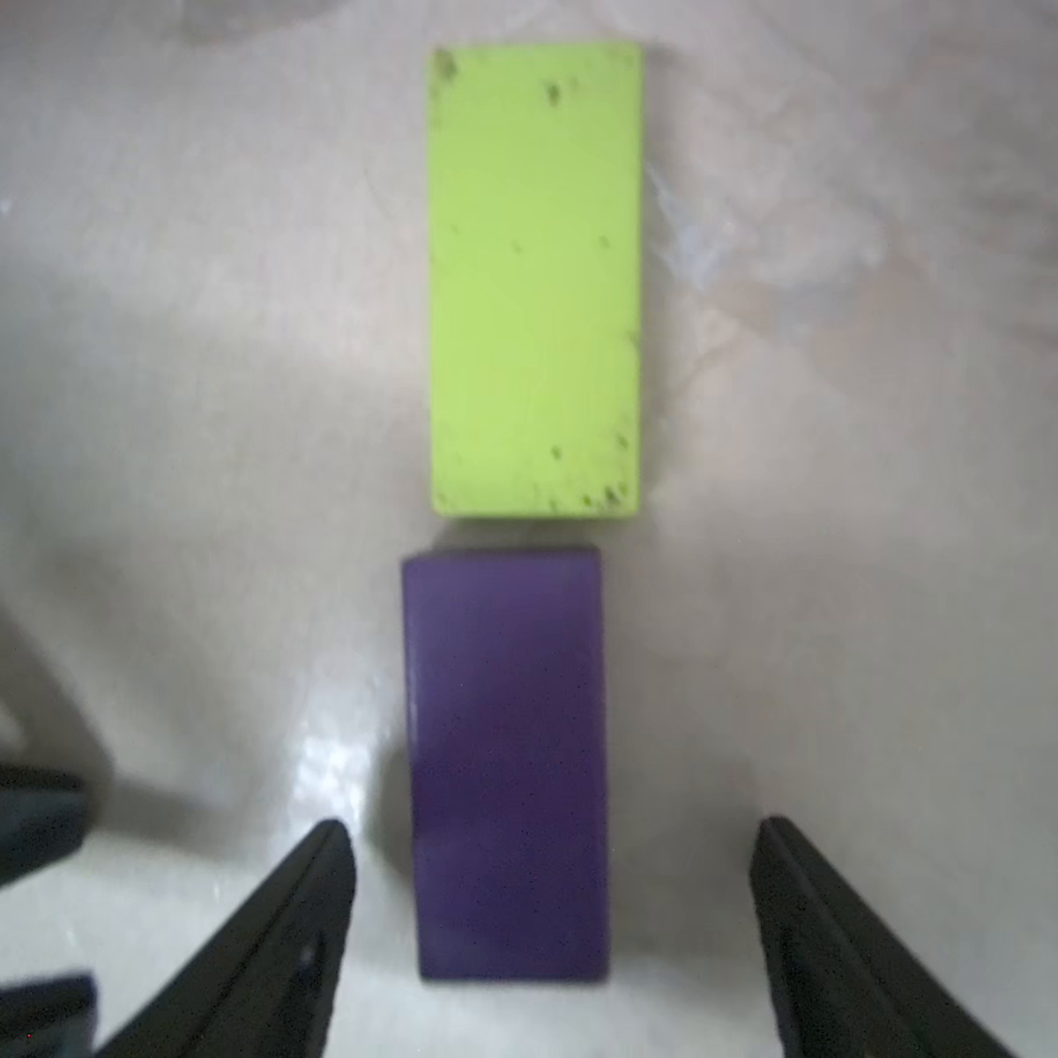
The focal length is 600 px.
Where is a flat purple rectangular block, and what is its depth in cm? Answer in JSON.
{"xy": [507, 760], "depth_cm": 8.8}
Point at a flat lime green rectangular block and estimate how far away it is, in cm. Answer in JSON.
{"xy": [538, 275], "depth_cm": 8.3}
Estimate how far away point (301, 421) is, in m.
0.102
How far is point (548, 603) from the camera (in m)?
0.086
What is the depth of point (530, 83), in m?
0.082
